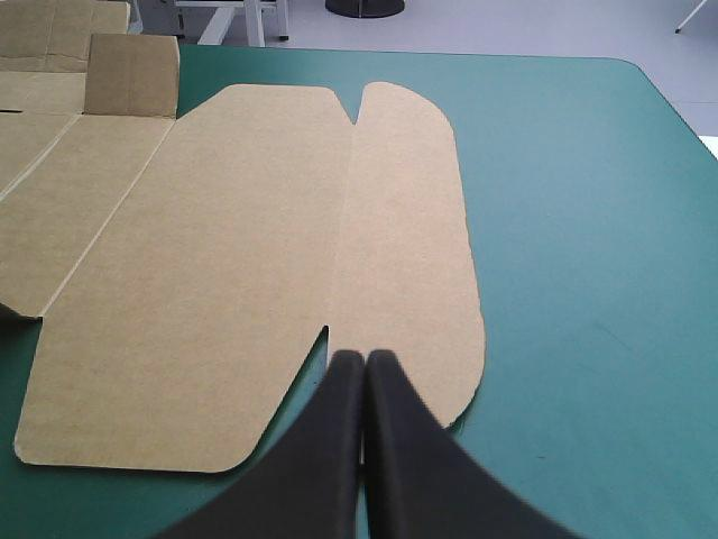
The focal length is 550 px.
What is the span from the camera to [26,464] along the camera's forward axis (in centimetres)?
27.2

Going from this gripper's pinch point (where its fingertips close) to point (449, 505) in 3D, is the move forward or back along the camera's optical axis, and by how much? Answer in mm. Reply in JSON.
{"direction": "back", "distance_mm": 56}

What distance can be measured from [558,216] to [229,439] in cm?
30.8

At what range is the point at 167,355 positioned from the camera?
12.67 inches

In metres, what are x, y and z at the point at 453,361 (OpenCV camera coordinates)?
(0.057, 0.070, 0.331)

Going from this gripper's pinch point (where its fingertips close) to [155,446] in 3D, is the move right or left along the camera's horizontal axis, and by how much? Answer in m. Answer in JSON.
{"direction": "left", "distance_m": 0.103}

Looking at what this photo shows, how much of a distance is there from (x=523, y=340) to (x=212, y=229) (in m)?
0.23

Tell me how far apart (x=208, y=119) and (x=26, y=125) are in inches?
6.47

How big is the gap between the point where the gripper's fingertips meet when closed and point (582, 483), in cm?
21.0

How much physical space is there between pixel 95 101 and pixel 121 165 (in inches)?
4.22

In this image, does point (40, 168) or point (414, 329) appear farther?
point (40, 168)

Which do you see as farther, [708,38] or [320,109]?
[708,38]

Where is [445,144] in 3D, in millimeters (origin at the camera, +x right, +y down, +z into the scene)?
(85, -95, 534)

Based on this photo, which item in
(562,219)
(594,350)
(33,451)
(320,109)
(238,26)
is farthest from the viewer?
(238,26)

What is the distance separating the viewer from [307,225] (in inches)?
16.61

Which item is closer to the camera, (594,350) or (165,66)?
(594,350)

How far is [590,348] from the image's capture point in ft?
1.13

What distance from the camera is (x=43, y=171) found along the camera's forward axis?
1.523 feet

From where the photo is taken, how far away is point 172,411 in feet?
0.97

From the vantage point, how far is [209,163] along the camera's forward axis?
0.48m

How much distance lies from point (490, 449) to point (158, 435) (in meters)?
0.17

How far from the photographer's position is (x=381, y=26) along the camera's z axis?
3.02 metres

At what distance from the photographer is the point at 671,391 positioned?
32.3 centimetres

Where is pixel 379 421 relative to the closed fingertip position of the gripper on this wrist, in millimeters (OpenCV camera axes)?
(2, -4, -33)

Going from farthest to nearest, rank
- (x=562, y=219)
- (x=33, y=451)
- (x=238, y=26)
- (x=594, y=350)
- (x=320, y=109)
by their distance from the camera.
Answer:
(x=238, y=26)
(x=320, y=109)
(x=562, y=219)
(x=594, y=350)
(x=33, y=451)

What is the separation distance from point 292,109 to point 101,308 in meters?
0.30

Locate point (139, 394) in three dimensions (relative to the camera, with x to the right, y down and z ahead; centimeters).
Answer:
(-11.8, 8.2, 30.1)
